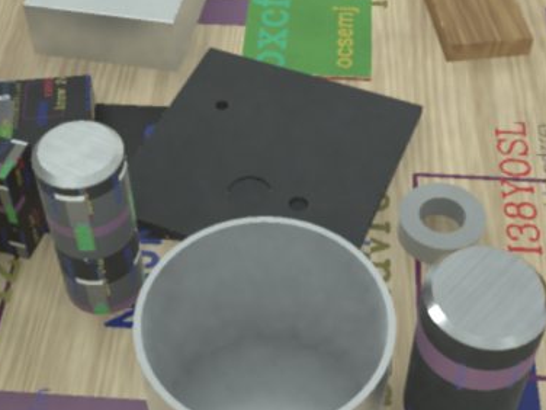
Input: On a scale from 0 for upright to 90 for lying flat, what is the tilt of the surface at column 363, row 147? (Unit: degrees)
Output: ~90°
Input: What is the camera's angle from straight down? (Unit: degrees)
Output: ~40°
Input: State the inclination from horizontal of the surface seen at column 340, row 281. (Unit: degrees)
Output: ~89°
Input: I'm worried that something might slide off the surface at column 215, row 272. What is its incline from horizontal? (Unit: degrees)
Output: ~89°
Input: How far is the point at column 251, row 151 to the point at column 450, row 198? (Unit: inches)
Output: ~5.9 inches
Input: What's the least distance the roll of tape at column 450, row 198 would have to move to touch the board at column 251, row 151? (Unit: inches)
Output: ~0.6 inches
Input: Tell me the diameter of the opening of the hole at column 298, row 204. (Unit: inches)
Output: ~0.5 inches
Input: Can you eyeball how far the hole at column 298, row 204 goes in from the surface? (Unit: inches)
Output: ~0.2 inches
